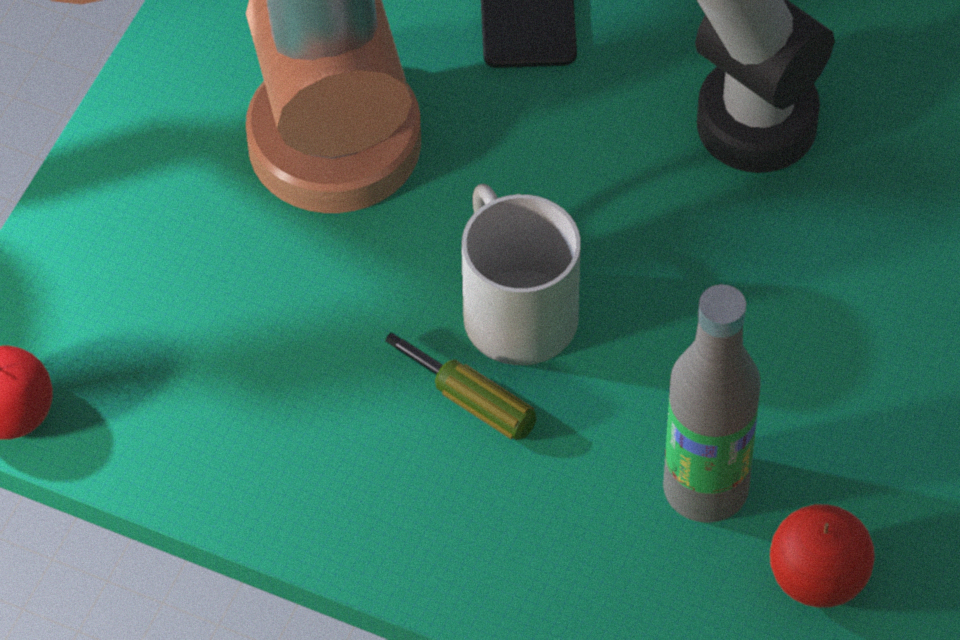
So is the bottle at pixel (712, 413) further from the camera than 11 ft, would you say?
No

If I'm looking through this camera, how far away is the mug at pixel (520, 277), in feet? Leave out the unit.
8.2

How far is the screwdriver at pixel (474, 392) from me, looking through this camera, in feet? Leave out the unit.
8.0

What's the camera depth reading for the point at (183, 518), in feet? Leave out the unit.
7.9

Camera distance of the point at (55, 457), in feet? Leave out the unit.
8.0

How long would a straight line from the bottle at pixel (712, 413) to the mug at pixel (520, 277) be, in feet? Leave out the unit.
0.9

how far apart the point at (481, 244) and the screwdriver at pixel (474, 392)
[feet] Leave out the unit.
0.4

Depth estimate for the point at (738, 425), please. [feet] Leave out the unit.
7.6

